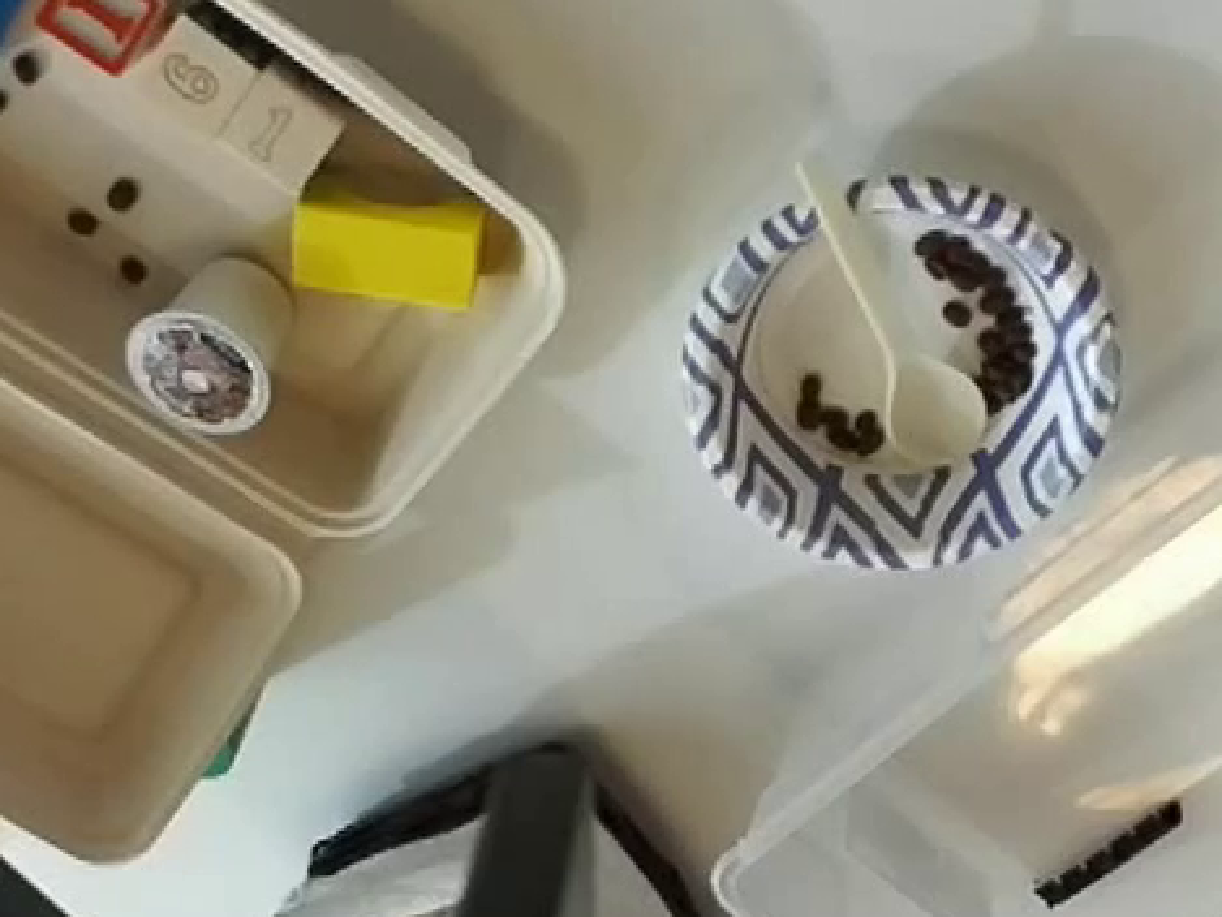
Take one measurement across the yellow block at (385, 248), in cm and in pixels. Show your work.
Physical size ~ 6.2 cm
Endpoints: (294, 241), (481, 257)
Size in the image = sqrt((481 - 294)**2 + (257 - 241)**2) = 188 px
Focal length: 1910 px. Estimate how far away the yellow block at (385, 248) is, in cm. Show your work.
Depth = focal length * physical size / size in the image = 1910 * 6.2 / 188 = 63.0 cm
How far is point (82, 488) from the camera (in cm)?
70.5
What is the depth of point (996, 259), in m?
0.657
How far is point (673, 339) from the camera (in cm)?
69.3
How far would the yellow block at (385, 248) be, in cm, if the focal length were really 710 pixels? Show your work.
Depth = focal length * physical size / size in the image = 710 * 6.2 / 188 = 23.4 cm
